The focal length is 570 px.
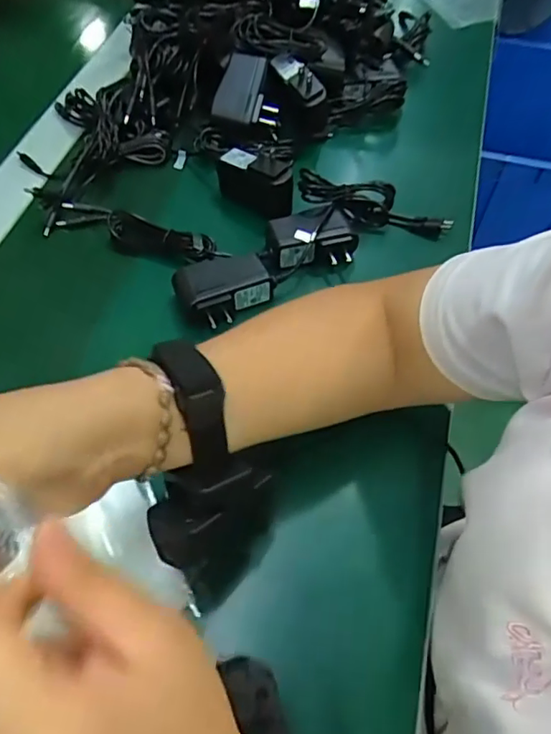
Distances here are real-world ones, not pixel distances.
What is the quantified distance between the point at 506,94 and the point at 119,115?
940 mm

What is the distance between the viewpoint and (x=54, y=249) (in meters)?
0.490

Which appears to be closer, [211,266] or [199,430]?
[199,430]

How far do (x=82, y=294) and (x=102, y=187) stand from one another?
0.108 m

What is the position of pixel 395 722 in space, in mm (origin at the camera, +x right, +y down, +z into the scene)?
(73, 216, 343)

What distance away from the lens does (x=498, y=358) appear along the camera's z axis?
279mm

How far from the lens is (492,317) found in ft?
0.883

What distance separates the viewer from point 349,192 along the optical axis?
489 millimetres

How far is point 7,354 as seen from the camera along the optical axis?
0.490m

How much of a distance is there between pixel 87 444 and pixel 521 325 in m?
0.201

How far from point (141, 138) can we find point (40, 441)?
16.12 inches

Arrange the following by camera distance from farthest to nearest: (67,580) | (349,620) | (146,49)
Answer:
(146,49) → (349,620) → (67,580)

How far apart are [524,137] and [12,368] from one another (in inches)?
45.92

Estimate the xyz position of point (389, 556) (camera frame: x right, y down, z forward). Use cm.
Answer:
(7.5, 12.5, 37.3)

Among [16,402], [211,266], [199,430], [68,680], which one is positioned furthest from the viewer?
[211,266]

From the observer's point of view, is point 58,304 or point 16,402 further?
point 58,304

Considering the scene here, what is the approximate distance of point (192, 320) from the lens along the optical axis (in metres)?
0.442

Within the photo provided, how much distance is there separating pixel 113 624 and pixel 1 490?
0.069 metres

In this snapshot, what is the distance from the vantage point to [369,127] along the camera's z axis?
600 mm

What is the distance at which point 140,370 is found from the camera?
0.874ft

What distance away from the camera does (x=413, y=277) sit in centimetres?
35.6

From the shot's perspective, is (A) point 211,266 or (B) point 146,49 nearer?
(A) point 211,266

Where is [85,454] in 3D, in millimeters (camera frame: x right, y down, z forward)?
(-81, 37, 240)
